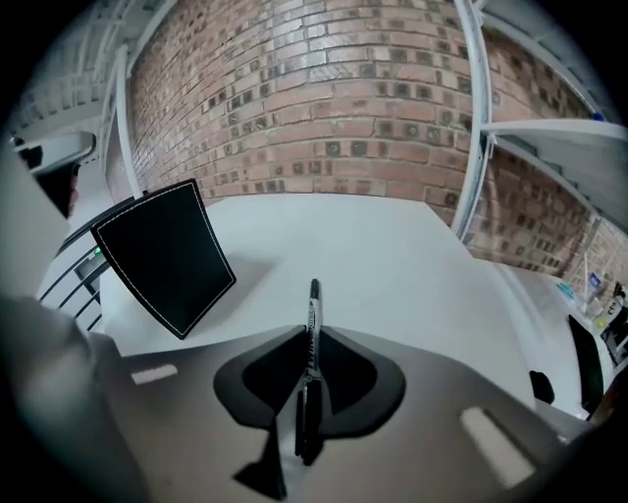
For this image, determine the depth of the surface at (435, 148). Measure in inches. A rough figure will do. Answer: 12 in
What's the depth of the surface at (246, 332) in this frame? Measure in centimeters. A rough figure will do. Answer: 12 cm
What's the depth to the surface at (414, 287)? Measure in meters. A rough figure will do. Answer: 0.15 m
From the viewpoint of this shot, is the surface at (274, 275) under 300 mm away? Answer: yep
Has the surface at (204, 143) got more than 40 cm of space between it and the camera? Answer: yep
